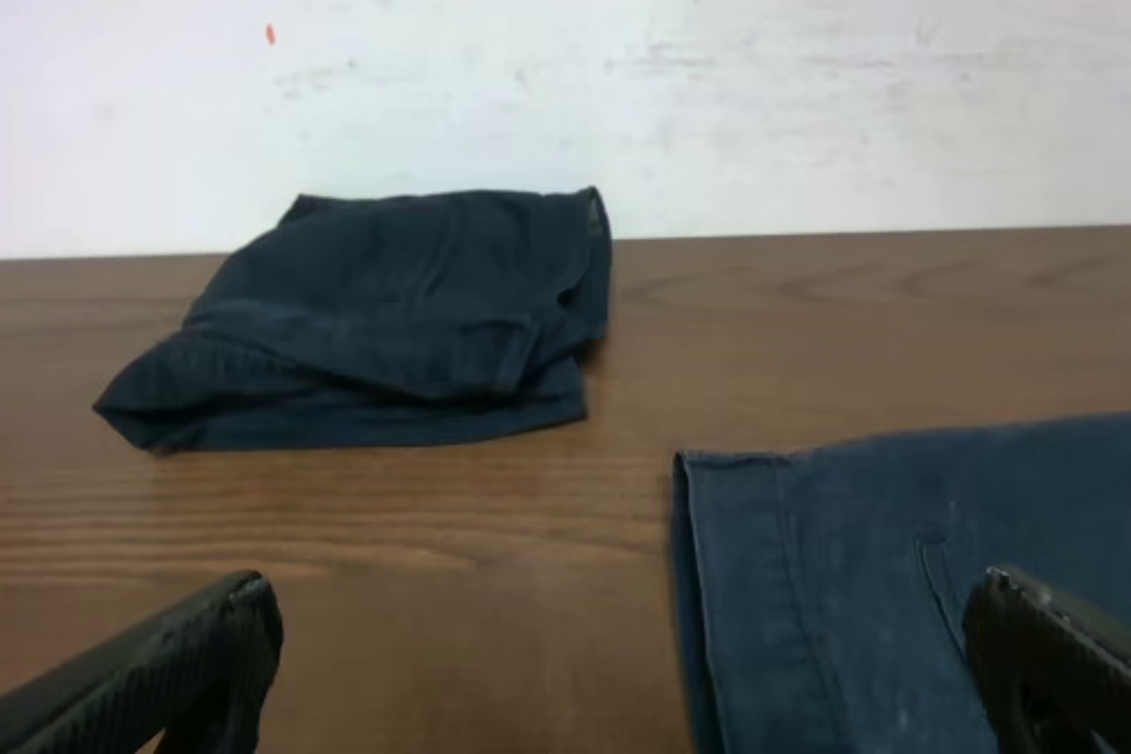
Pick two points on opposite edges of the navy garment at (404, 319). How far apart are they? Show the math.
Actual size ≈ 23.5 cm
Edge pixels: (184, 325), (606, 314)
Size in pixels = sqrt((606 - 184)^2 + (325 - 314)^2) = 422 px
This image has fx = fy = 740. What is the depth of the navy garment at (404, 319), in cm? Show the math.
Depth = focal length * actual size / size in pixels = 740 * 23.5 / 422 = 41.2 cm
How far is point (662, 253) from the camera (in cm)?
58.6
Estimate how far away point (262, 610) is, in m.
0.092
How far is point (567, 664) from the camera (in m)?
0.275
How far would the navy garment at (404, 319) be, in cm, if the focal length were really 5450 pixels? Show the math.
Depth = focal length * actual size / size in pixels = 5450 * 23.5 / 422 = 303.5 cm
